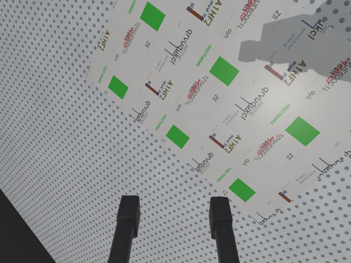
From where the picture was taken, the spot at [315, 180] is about 0.30 m away.
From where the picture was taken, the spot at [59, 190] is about 0.50 m away.
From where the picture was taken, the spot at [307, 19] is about 0.25 m away.
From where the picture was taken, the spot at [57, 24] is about 0.38 m away.
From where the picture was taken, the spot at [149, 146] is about 0.38 m away.
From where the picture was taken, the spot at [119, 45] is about 0.35 m away.
